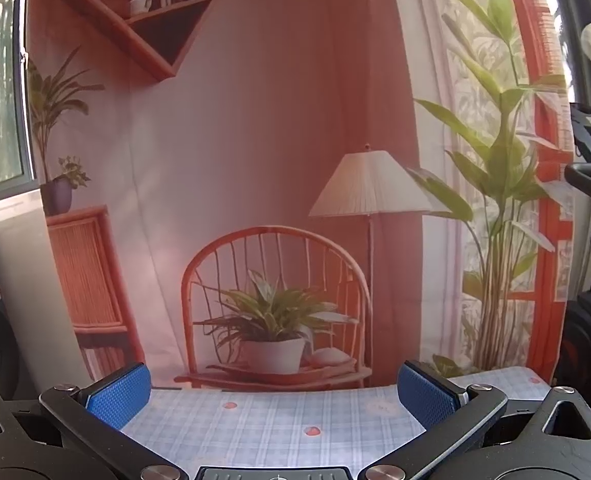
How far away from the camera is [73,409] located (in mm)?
70

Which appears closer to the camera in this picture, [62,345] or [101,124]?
[101,124]

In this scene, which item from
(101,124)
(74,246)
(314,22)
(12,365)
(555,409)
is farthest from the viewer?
(12,365)

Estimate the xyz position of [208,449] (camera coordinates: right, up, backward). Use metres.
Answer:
(-0.146, -0.353, -0.569)

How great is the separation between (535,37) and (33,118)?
45.76 inches

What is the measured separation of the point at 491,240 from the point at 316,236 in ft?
1.231

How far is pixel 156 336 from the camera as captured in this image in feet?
2.751

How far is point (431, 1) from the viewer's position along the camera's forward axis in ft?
2.078

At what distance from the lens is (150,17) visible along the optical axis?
0.673m

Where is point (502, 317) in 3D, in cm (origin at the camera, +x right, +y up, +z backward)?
(47.7, -16.7, -77.2)

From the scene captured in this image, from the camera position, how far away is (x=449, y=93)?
2.222 feet

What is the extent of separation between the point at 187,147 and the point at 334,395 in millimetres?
570

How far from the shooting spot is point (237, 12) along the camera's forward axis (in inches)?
26.10

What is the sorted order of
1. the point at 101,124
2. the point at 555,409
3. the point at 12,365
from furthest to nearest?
the point at 12,365 > the point at 101,124 > the point at 555,409

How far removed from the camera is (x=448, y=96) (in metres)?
0.679

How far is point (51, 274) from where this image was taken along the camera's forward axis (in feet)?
4.067

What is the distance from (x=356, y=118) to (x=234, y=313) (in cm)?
47.6

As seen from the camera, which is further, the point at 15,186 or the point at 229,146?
the point at 15,186

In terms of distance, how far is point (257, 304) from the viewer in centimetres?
80.2

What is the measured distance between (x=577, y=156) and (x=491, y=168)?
24.9cm

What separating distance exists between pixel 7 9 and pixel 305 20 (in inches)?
65.10

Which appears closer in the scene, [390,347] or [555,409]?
[555,409]

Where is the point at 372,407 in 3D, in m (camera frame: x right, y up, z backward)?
(0.144, -0.303, -0.645)
